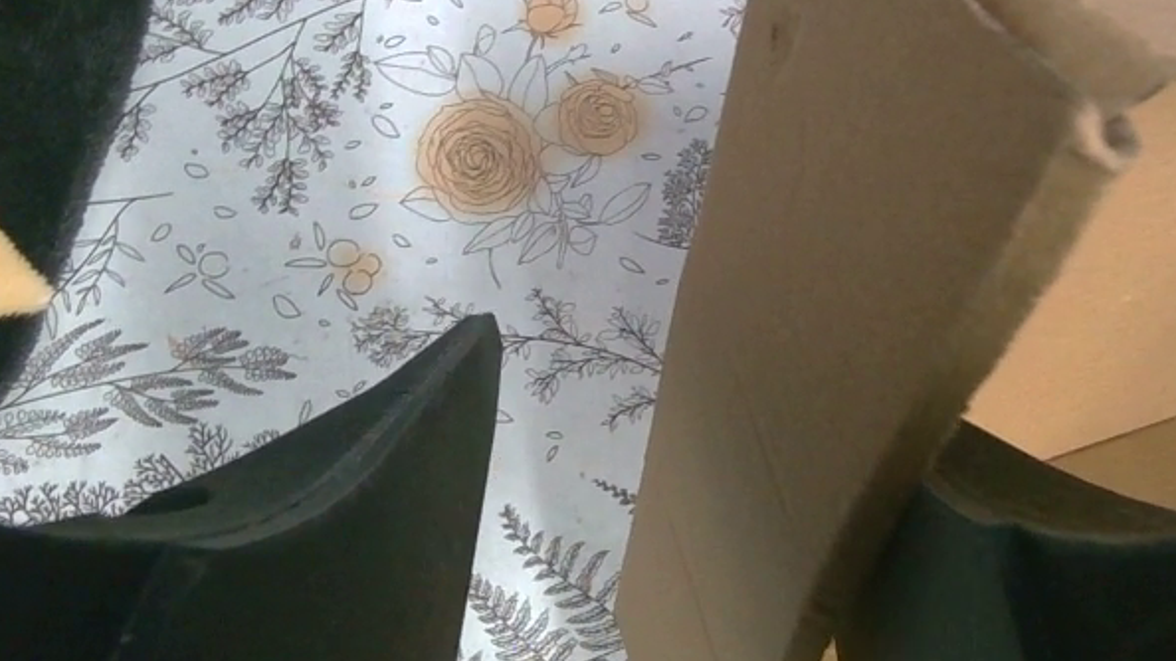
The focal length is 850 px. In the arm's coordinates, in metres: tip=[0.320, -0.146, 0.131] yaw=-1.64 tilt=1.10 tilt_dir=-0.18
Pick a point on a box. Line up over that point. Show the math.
Box: at (1111, 107)
Going straight down, the gripper lands at: (651, 337)
Gap right in the picture ≈ 0.014 m
Gap up in the picture ≈ 0.009 m
Picture right, in the arm's axes = (cos(yaw), sin(yaw)) = (cos(-1.64), sin(-1.64)) = (-0.069, -0.998)
Picture up, in the arm's axes = (-sin(yaw), cos(yaw)) = (0.998, -0.069)
Move = gap right * picture right + gap up * picture up = 0.014 * (-0.069, -0.998) + 0.009 * (0.998, -0.069) = (0.008, -0.015) m
New position = tip + move = (0.320, -0.146) + (0.008, -0.015) = (0.328, -0.161) m
Length of the move = sqrt(0.008^2 + (-0.015)^2) = 0.017 m
Already lined up (within 0.02 m)? 0.017 < 0.02, so yes
